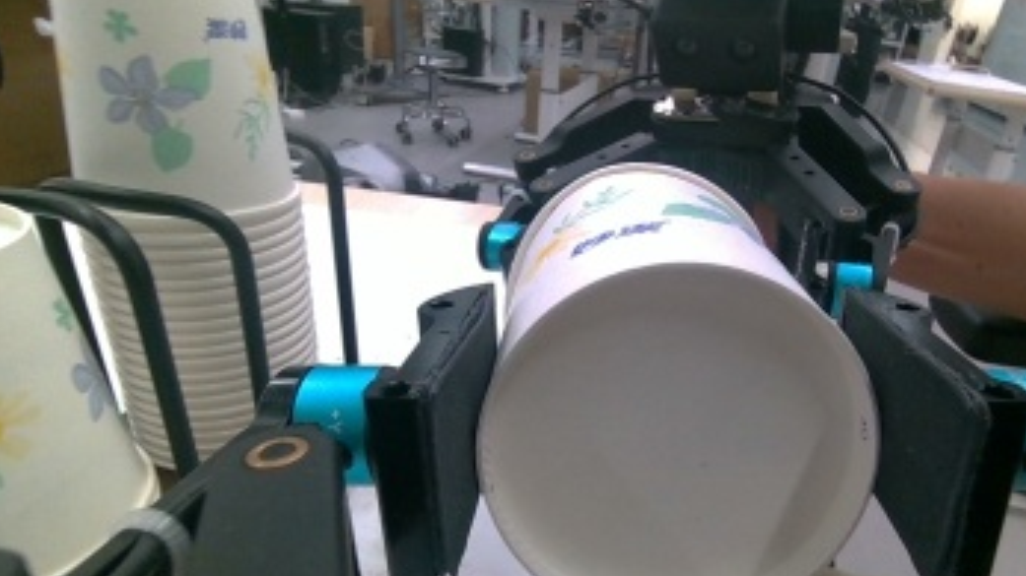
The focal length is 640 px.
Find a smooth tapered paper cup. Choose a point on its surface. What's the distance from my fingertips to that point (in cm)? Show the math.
Where the fingertips would meet: pixel (664, 370), depth ≈ 11.4 cm
Smooth tapered paper cup: pixel (681, 423), depth ≈ 8.6 cm
Forward = object depth − fingertip depth = 8.6 − 11.4 = -2.8 cm
Right of the fingertips ≈ 0.0 cm
Down from the fingertips ≈ 0.5 cm
Distance = √(forward² + right² + down²) = √((-2.8)² + 0.0² + 0.5²) = 2.8 cm
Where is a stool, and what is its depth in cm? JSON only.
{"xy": [436, 60], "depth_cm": 388.1}
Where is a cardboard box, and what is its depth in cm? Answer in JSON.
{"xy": [22, 113], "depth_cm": 195.7}
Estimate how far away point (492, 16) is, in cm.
432.8
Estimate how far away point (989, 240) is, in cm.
32.0
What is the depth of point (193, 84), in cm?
19.8
